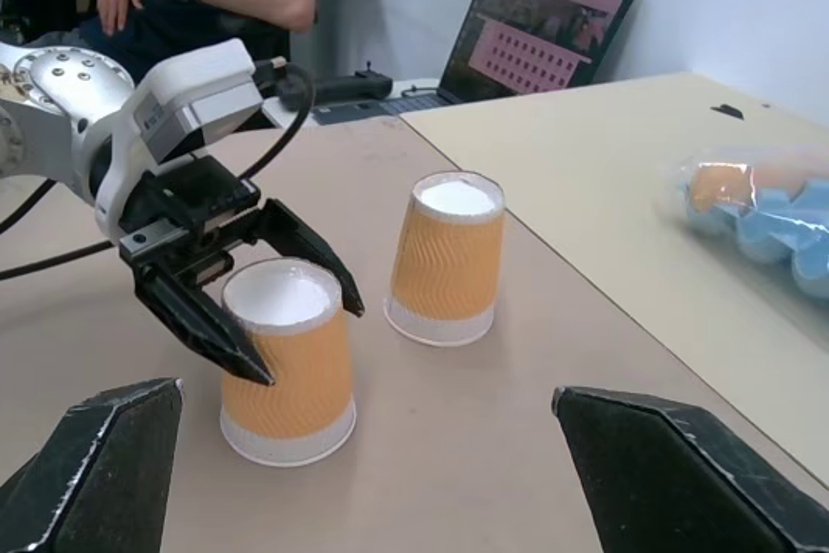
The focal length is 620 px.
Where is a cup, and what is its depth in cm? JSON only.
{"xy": [286, 300], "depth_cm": 28.0}
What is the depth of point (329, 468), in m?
0.311
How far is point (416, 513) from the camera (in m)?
0.294
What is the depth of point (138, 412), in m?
0.080
